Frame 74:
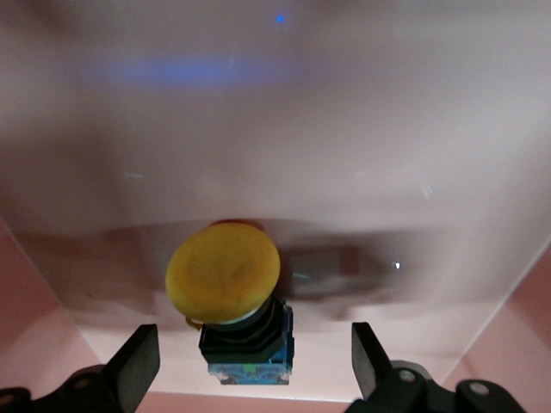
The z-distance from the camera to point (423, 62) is 3.5 inches.
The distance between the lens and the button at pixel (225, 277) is 4.3 inches.
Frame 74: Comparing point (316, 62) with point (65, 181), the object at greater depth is point (65, 181).
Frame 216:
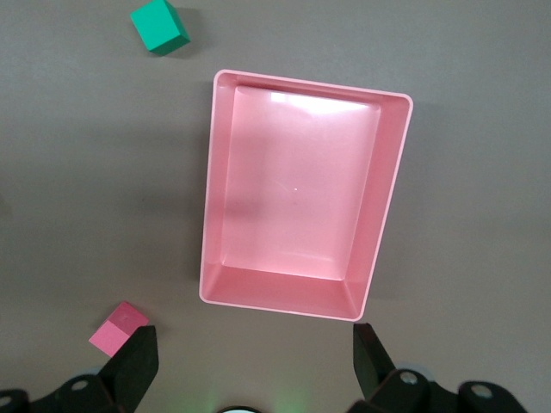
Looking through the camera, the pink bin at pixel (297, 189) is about 21.1 inches away.
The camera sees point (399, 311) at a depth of 23.5 inches.
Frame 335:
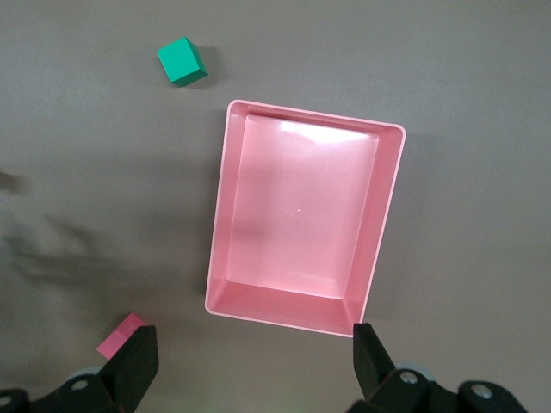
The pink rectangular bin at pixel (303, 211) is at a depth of 22.6 inches.
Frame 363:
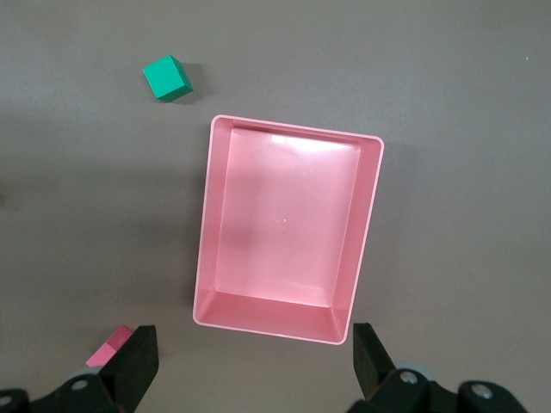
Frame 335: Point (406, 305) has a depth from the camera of 23.6 inches.
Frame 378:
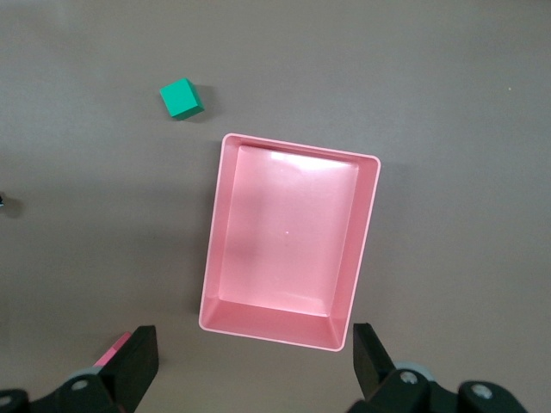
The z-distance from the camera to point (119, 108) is 23.7 inches.
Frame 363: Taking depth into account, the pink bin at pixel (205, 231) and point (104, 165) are 9.3 inches apart.
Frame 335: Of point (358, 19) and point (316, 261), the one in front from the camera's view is point (358, 19).
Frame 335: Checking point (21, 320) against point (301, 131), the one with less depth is point (301, 131).
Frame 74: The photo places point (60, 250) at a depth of 5.8 inches.
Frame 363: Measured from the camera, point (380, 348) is 4.9 inches away.
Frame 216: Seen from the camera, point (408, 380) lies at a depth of 4.0 inches.
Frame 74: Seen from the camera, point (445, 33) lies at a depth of 3.3 inches.
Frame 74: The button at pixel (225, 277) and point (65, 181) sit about 2.8 inches from each other.
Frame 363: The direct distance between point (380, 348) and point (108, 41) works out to 24.4 inches.
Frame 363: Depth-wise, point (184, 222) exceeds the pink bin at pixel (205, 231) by 3.5 inches.
